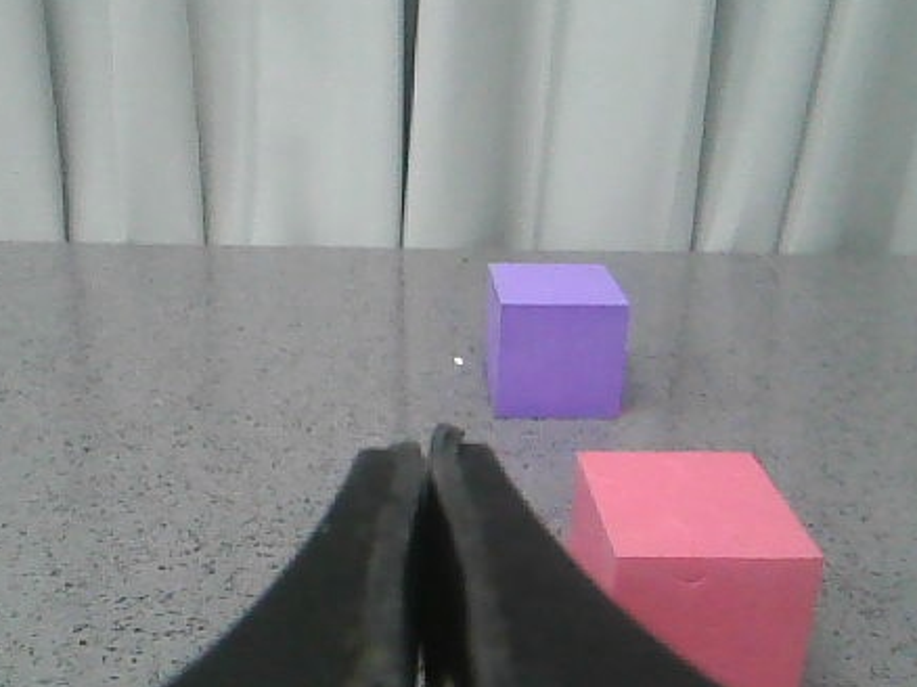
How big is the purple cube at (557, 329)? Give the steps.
Real span ≈ 7.6 cm
Edge pixels: (557, 264), (557, 417)
Apparent span = 417 − 264 = 153 px
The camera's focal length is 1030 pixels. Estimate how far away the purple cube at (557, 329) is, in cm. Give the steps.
Depth = focal length × real span / apparent span = 1030 × 7.6 / 153 = 51.2 cm
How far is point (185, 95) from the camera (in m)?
0.694
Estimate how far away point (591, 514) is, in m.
0.321
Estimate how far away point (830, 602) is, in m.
0.371
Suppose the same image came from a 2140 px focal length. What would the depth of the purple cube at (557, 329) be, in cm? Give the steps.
Depth = focal length × real span / apparent span = 2140 × 7.6 / 153 = 106.3 cm
